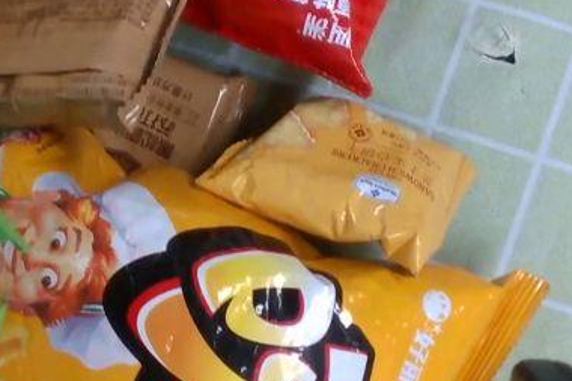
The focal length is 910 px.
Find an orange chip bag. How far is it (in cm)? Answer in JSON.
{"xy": [339, 173], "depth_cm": 29.6}
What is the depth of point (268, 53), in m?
0.314
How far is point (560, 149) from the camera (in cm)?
33.1
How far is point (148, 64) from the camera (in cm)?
26.5
